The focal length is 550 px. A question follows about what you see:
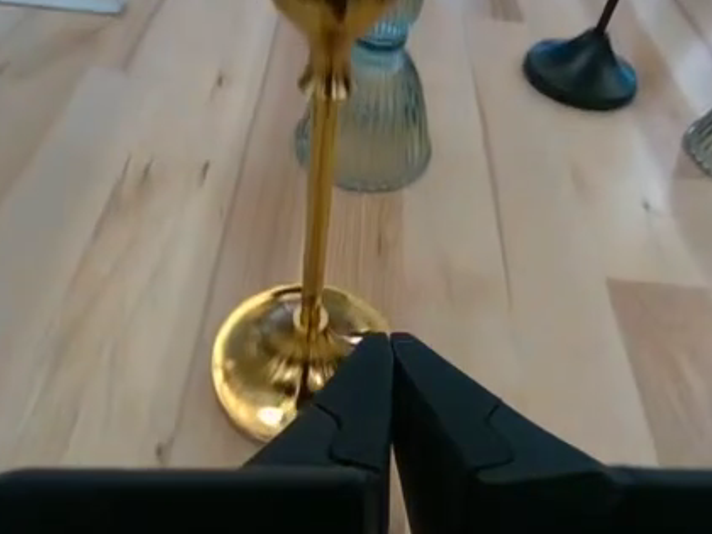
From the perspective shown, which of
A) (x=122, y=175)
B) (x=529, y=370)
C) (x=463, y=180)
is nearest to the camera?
(x=529, y=370)

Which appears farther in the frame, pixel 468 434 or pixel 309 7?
pixel 309 7

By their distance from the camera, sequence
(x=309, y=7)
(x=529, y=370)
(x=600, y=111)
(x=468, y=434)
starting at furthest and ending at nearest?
1. (x=600, y=111)
2. (x=529, y=370)
3. (x=309, y=7)
4. (x=468, y=434)

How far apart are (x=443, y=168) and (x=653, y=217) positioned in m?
0.107

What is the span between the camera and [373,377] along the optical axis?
8.3cm

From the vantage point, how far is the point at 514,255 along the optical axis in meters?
0.250

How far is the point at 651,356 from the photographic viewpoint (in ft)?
0.729

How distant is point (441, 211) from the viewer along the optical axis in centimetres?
26.4

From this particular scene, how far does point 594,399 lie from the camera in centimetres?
20.7

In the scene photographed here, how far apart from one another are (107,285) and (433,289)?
0.133 metres

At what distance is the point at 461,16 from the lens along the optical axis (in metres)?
0.395

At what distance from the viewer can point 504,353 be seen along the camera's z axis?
0.709ft

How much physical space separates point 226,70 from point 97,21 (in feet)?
0.332

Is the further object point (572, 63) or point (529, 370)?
point (572, 63)

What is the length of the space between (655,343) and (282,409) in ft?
0.508

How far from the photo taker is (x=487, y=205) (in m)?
0.269

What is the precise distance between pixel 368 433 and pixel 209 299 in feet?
0.539

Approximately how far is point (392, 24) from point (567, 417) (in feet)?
0.552

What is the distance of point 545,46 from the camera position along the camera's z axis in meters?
0.357

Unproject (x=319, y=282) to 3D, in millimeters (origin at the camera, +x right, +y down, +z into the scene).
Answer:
(-11, 4, 161)

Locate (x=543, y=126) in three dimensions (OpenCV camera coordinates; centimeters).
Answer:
(10.7, -8.1, 31.7)

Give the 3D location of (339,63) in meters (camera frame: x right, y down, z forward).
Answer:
(-0.003, -0.040, 0.108)

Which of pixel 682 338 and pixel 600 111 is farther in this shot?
pixel 600 111
